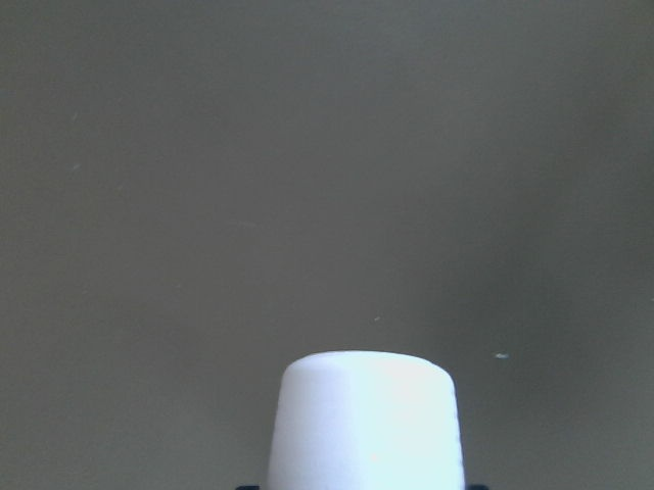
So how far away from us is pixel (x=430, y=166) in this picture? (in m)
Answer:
Approx. 0.265 metres.
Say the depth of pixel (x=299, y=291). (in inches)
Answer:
Approx. 10.1 inches.
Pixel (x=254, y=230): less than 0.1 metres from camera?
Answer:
No.
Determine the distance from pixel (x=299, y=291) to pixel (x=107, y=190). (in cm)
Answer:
Approx. 10.7 centimetres.
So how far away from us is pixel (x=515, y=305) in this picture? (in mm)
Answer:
Approx. 303 millimetres.
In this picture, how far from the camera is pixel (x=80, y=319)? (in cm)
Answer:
Approx. 22.5 centimetres.
